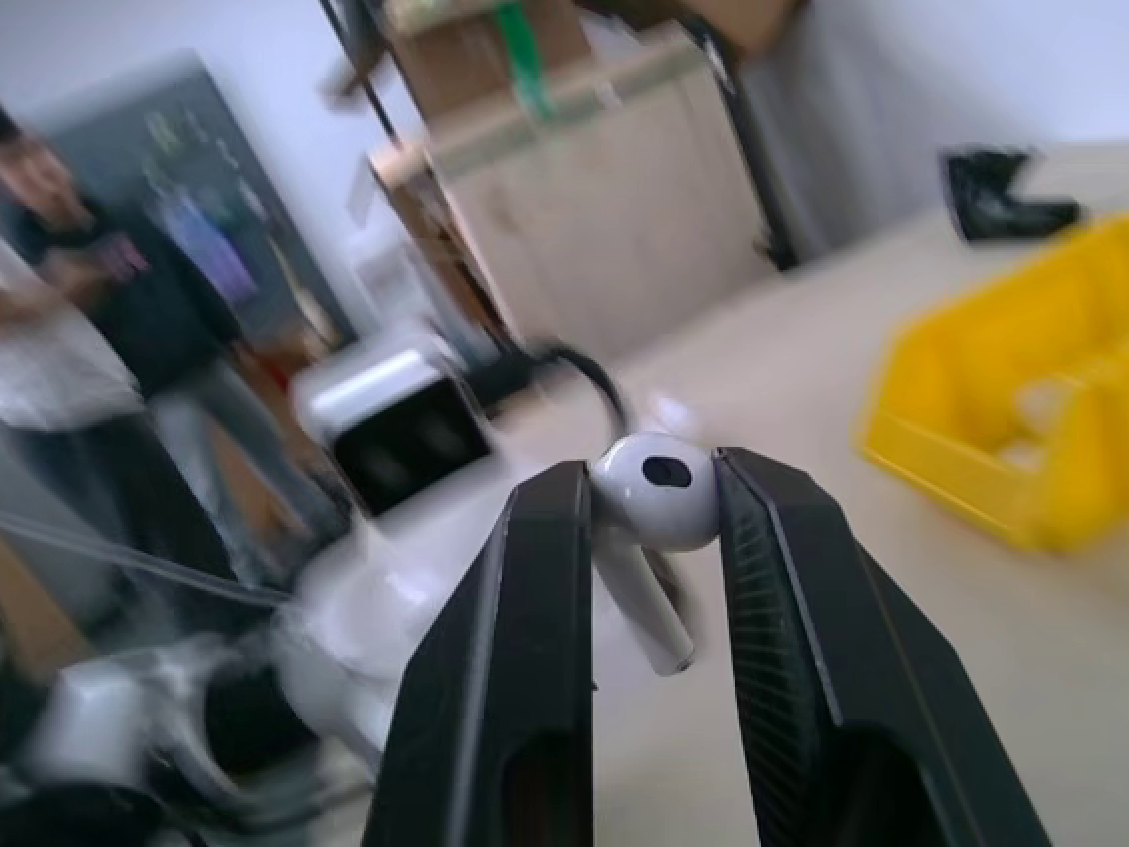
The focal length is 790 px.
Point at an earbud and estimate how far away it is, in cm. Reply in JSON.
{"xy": [655, 479], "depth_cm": 10.3}
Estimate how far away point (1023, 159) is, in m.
0.637
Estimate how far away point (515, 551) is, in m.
0.074
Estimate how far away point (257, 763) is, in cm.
32.2
